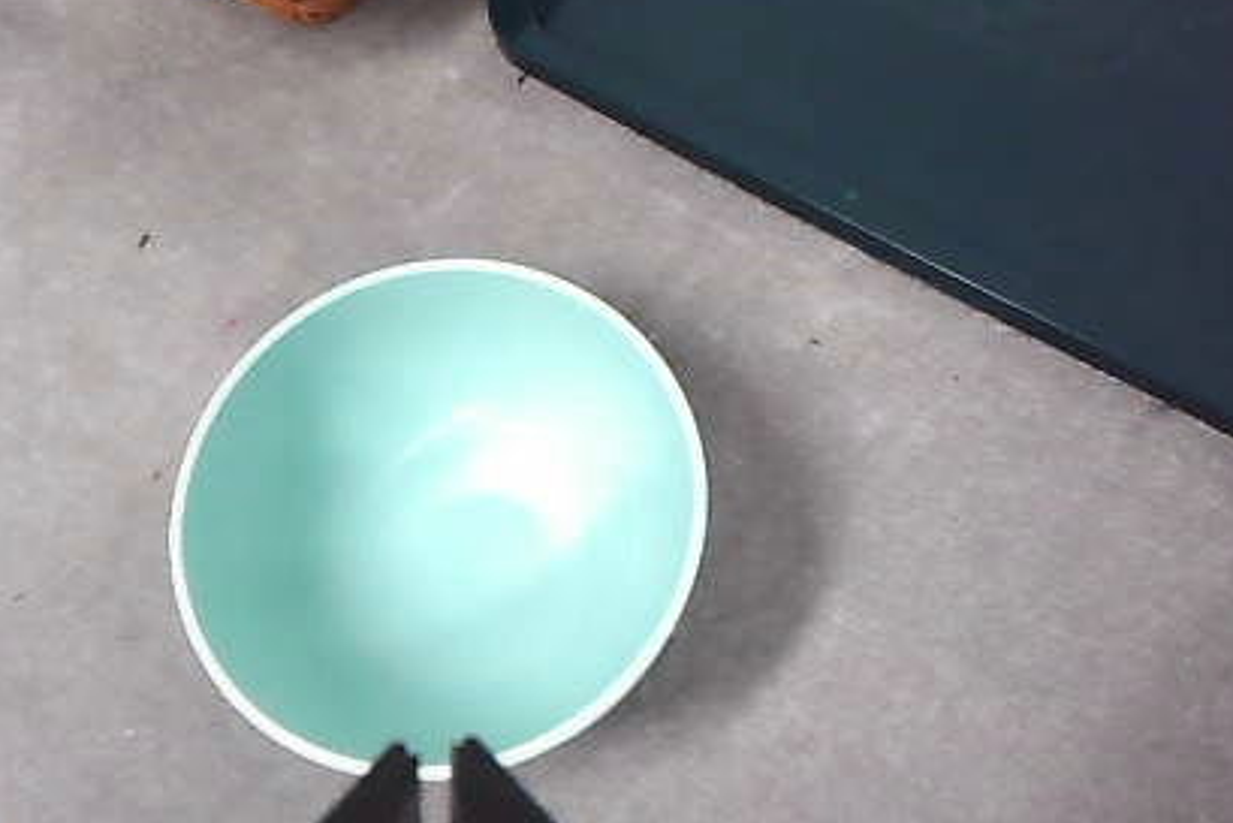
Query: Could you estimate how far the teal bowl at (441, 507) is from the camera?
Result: 34.7 cm
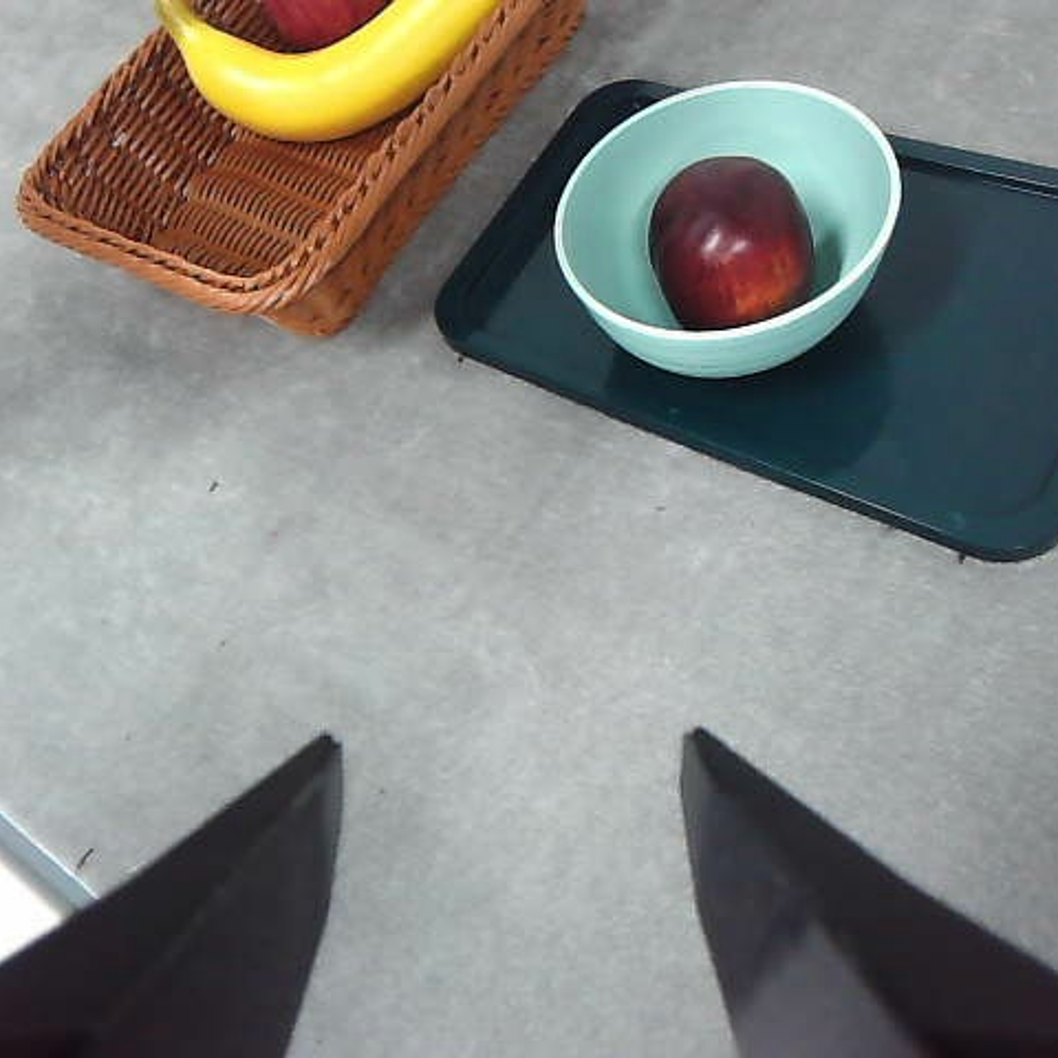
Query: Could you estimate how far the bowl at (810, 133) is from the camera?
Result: 37.2 cm
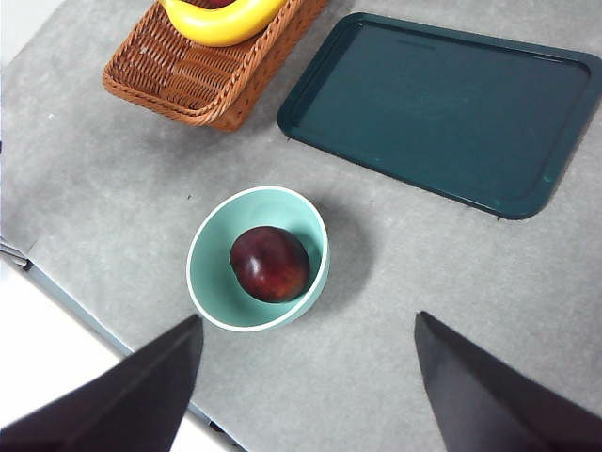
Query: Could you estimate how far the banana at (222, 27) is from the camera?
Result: 47.2 cm
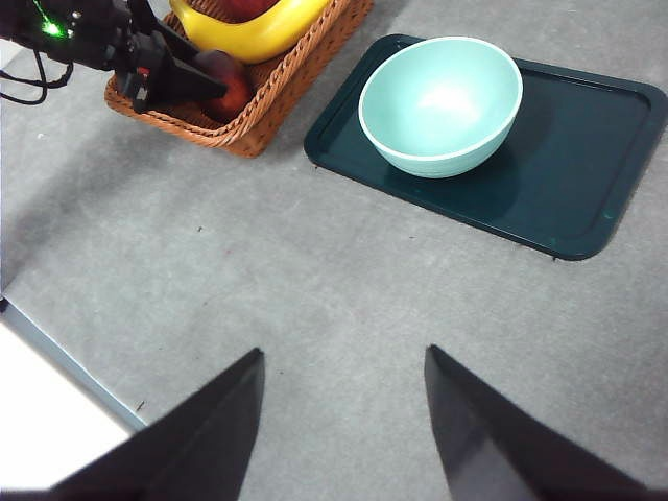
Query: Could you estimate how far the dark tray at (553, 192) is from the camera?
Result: 35.1 cm
